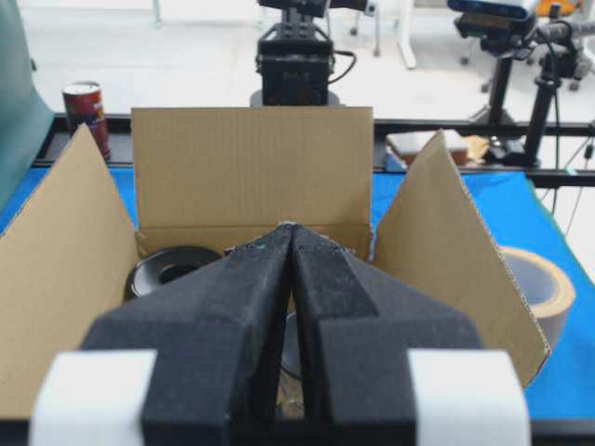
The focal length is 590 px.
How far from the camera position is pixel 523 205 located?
25.85 inches

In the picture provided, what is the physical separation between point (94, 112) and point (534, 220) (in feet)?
1.718

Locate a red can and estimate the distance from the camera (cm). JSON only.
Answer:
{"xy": [86, 106], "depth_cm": 71.2}

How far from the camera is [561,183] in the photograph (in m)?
0.728

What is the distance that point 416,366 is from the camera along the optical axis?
0.069 metres

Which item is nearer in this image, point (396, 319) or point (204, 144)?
point (396, 319)

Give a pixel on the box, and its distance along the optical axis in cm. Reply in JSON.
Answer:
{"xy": [251, 168], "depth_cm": 48.0}

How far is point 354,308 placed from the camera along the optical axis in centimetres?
8.3

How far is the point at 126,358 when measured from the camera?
69 millimetres

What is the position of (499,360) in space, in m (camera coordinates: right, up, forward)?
(0.025, -0.017, 0.070)

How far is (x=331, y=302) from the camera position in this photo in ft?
0.286

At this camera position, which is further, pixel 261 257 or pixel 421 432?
pixel 261 257

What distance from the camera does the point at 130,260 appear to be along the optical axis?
49.0 centimetres

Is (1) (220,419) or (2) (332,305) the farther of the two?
(2) (332,305)

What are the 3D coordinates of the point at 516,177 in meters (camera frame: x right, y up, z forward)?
(0.278, 0.051, 0.719)

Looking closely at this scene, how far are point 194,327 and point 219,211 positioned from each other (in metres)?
0.425

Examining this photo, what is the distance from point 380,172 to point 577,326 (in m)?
0.321

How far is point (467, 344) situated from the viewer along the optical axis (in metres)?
0.072

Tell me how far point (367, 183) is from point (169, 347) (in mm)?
428
